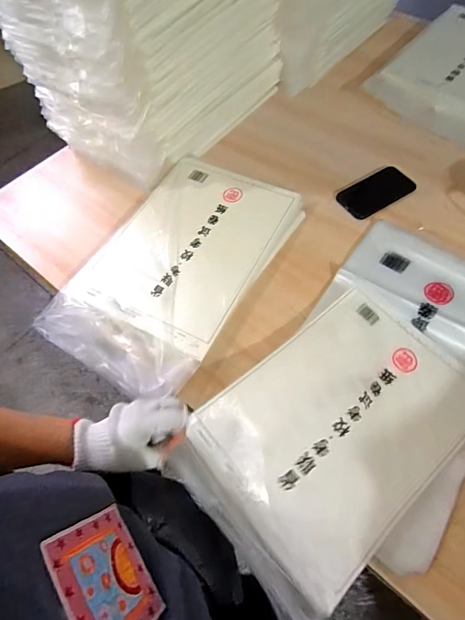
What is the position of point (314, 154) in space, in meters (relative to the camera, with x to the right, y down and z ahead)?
(0.175, -0.331, 0.803)

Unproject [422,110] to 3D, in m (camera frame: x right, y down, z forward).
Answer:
(0.409, -0.429, 0.812)

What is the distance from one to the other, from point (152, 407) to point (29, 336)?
4.486ft

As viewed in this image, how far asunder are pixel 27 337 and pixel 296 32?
145.0 centimetres

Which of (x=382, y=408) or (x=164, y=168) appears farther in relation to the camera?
(x=164, y=168)

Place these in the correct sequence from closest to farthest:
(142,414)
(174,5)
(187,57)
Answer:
(142,414) → (174,5) → (187,57)

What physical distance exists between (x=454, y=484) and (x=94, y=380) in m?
1.27

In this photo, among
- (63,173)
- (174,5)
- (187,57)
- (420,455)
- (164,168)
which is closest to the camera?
(420,455)

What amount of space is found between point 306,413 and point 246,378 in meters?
0.10

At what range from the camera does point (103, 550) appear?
25.7cm

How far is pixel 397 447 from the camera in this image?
1.654ft

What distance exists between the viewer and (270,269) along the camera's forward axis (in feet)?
2.21

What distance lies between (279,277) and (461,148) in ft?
1.60

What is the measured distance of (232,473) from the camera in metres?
0.47

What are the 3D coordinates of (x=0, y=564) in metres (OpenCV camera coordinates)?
(-0.124, 0.136, 0.201)

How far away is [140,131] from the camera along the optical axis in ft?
2.14

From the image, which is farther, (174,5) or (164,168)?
(164,168)

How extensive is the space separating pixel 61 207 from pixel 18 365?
3.226 ft

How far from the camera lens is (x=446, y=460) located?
0.49 m

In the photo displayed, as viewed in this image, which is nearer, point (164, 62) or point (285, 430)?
point (285, 430)

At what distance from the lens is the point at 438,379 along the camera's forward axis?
0.55 metres

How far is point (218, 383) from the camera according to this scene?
57.6 centimetres

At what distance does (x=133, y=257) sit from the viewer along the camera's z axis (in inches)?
26.22
